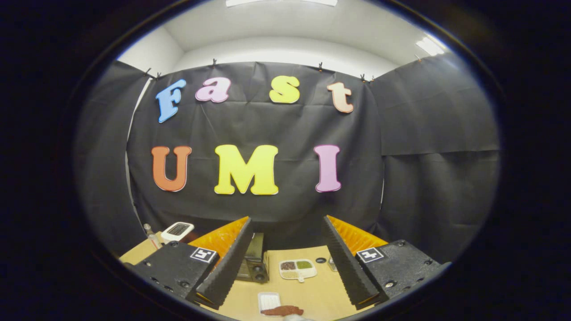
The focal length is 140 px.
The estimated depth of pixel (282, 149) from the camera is 31 in.
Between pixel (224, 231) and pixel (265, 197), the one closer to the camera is pixel (224, 231).
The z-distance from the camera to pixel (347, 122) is 32 in.
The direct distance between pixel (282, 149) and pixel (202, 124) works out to 20 in.
